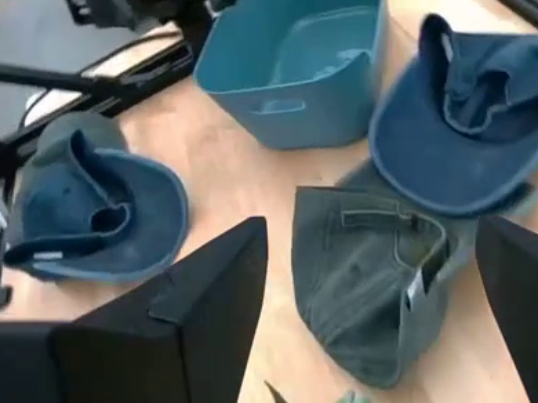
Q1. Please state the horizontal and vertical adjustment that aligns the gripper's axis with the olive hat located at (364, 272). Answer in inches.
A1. 0.9 inches to the right, then 6.8 inches down

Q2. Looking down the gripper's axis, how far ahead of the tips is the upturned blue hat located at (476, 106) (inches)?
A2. 13.7 inches

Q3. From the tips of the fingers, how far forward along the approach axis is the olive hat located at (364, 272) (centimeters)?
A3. 23.1 centimeters

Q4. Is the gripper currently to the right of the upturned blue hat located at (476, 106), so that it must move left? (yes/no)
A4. no

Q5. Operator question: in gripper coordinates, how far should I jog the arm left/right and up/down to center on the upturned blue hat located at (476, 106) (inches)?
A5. 5.6 inches to the right, then 2.2 inches down

